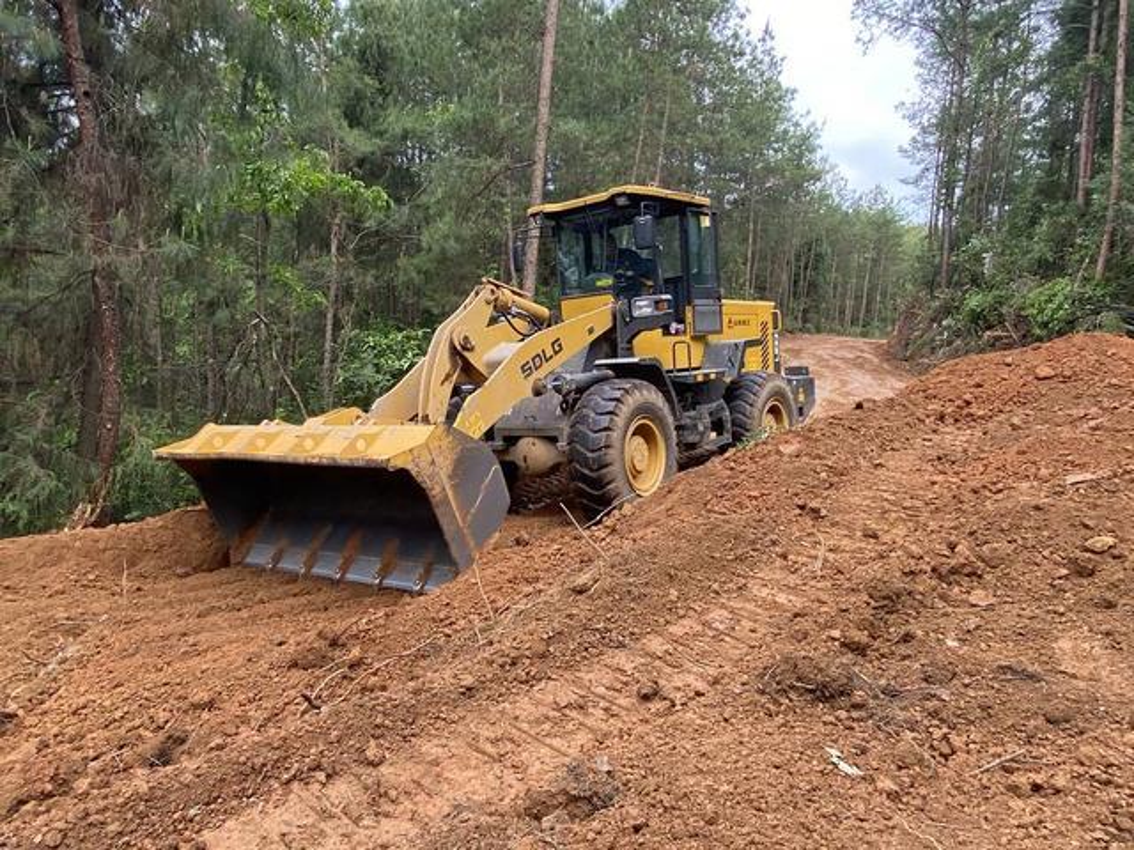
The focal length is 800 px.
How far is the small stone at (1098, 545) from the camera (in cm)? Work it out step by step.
Edge pixels: (1083, 547), (1117, 542)
Actual size ~ 16.9 cm
Apparent size = sqrt((1117 - 1083)**2 + (547 - 542)**2) = 34 px
Distance = focal length * actual size / apparent size = 800 * 16.9 / 34 = 397.6 cm
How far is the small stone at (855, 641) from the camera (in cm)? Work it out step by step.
Edge pixels: (838, 637), (873, 646)
Actual size ~ 15.6 cm
Apparent size = sqrt((873 - 838)**2 + (646 - 637)**2) = 36 px
Distance = focal length * actual size / apparent size = 800 * 15.6 / 36 = 346.7 cm
